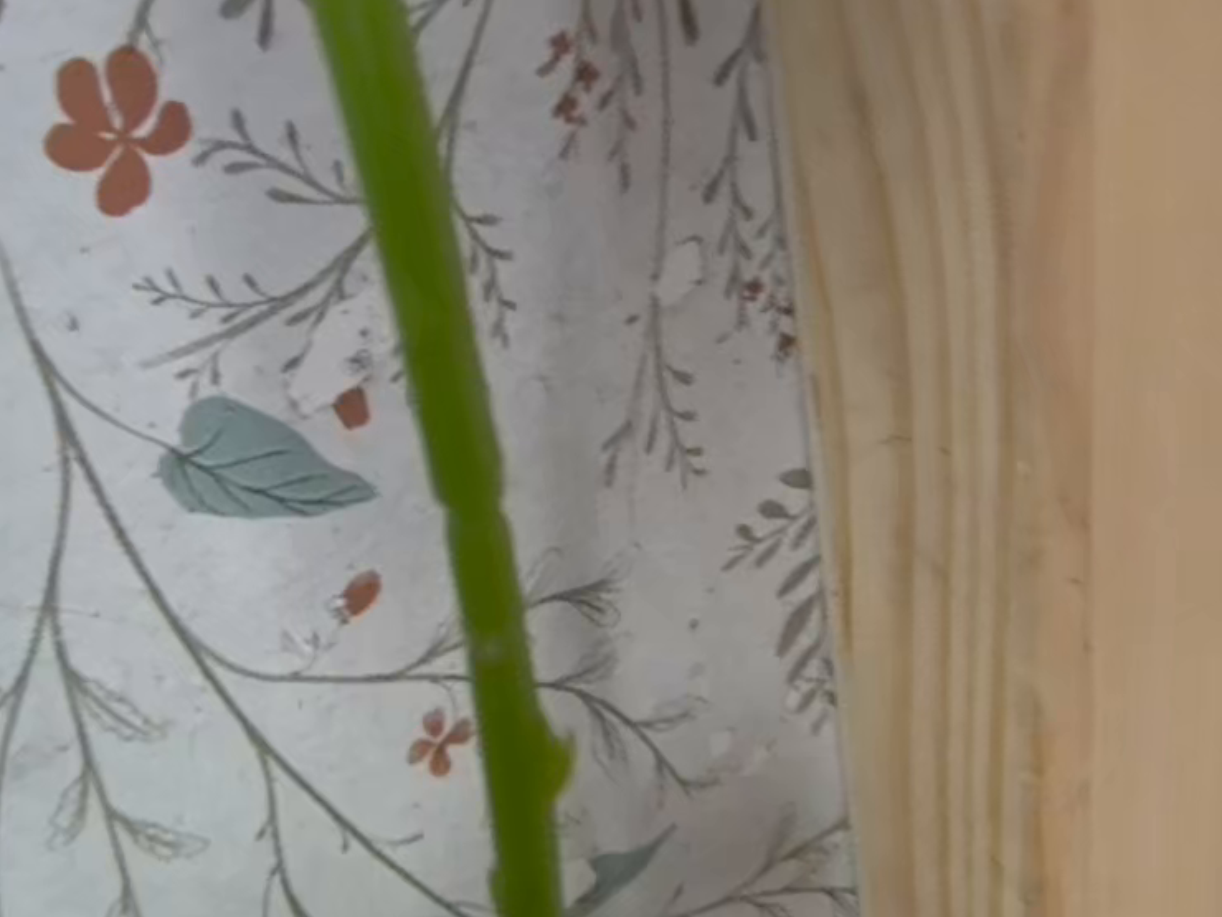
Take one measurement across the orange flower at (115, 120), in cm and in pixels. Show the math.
Physical span ≈ 1.6 cm
Opposite edges: (67, 169), (157, 79)
Span in the image = sqrt((157 - 67)^2 + (169 - 79)^2) = 127 px
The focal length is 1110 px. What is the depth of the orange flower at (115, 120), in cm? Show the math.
Distance = focal length * physical span / span in the image = 1110 * 1.6 / 127 = 14.0 cm
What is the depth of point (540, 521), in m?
0.19
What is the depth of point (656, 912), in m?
0.23
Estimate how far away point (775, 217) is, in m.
0.20
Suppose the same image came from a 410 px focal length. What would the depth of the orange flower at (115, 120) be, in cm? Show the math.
Distance = focal length * physical span / span in the image = 410 * 1.6 / 127 = 5.2 cm
